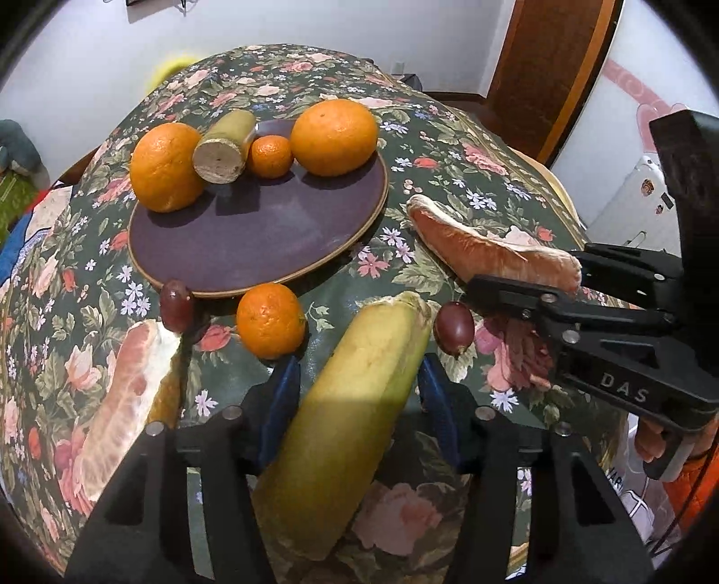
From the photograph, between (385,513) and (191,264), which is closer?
(385,513)

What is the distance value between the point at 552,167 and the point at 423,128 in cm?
122.5

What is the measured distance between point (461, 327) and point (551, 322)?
43 mm

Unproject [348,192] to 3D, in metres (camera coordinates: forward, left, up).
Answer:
(0.181, 0.008, 0.067)

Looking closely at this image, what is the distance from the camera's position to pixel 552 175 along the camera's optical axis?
300 mm

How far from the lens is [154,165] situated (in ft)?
0.406

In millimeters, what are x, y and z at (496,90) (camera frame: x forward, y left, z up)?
(1544, -1064, 1557)

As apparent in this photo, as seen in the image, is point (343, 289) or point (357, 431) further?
point (343, 289)

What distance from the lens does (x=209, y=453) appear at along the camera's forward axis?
55 millimetres

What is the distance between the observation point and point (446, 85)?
1580 mm

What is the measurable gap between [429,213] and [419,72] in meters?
1.937

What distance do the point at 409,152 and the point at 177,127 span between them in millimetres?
191

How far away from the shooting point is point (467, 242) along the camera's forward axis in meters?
0.134

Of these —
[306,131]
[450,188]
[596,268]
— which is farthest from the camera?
[450,188]

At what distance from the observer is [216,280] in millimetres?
133

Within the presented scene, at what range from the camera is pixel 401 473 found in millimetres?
95

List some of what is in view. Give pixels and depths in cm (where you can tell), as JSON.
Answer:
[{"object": "wooden door", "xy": [552, 68]}, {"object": "small mandarin", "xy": [270, 156], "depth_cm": 17.1}, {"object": "loose mandarin", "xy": [271, 320], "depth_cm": 10.7}, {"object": "peeled pomelo segment", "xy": [485, 252], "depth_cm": 12.7}, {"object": "purple plate", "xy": [252, 243], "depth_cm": 15.9}]

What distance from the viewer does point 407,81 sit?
1.187 metres
